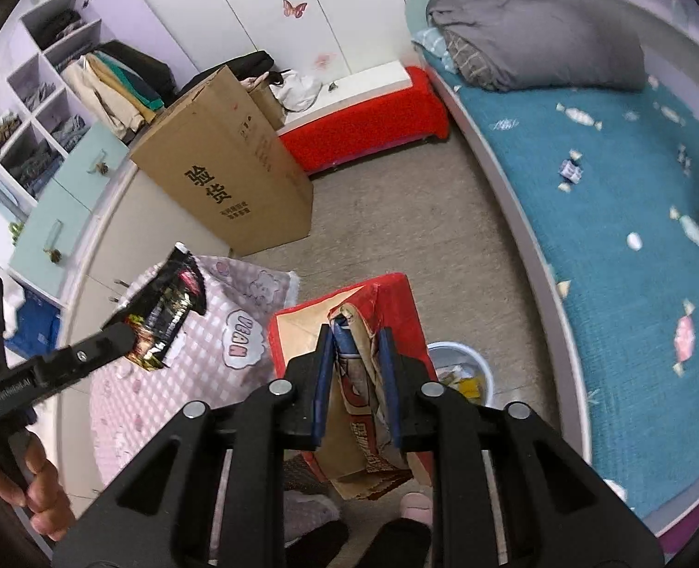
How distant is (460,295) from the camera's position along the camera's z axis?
954 millimetres

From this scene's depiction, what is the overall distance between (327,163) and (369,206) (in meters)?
0.34

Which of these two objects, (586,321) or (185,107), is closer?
(586,321)

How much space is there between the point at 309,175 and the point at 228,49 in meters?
0.90

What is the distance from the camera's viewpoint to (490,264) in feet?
3.12

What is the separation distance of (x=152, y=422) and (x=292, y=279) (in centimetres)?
45.7

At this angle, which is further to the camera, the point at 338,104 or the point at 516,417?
the point at 338,104

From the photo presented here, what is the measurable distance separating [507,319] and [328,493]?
789mm

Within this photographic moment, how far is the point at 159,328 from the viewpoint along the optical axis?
139 mm

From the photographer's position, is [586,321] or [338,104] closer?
[586,321]

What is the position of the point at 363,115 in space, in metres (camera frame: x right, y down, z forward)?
(0.061, -0.766, 1.141)

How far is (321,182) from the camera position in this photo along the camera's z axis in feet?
4.93

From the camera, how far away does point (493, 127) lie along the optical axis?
0.67 metres

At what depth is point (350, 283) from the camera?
3.817 ft

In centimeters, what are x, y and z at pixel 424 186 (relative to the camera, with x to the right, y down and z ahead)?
(34.3, -44.4, 122.5)

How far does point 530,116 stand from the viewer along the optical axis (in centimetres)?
63.5

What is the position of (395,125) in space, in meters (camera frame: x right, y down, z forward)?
(0.214, -0.746, 1.191)

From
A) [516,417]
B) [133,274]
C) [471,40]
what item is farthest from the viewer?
[133,274]

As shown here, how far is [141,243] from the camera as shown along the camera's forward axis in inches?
35.76

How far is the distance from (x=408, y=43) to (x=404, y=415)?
1.64m

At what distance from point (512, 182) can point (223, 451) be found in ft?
2.47

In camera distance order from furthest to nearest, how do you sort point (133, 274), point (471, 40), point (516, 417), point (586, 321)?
point (133, 274), point (471, 40), point (586, 321), point (516, 417)

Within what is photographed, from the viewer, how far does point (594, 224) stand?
0.45 metres
